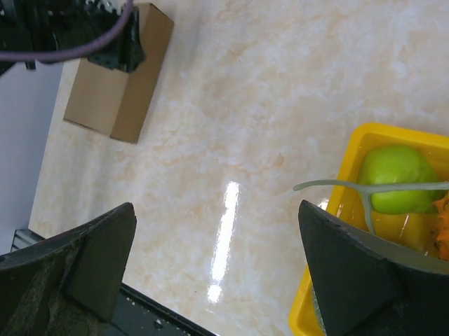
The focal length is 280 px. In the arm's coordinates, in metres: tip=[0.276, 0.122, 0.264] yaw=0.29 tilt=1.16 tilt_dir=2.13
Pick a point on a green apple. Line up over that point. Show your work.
Green apple: pixel (396, 178)
Spot straight below the gripper: (317, 220)
Gap right in the picture ≈ 0.092 m
Gap up in the picture ≈ 0.036 m
Picture right, in the arm's axes = (cos(yaw), sin(yaw)) = (cos(0.29), sin(0.29)) = (0.958, 0.286)
Picture up, in the arm's axes = (-sin(yaw), cos(yaw)) = (-0.286, 0.958)
Move = gap right × picture right + gap up × picture up = 0.092 × (0.958, 0.286) + 0.036 × (-0.286, 0.958) = (0.078, 0.061) m
Target = tip + move = (0.276, 0.122) + (0.078, 0.061) = (0.354, 0.183) m
Length of the move = √(0.078² + 0.061²) = 0.099 m
Lined up already (within 0.02 m)? 0.099 ≥ 0.02, so no
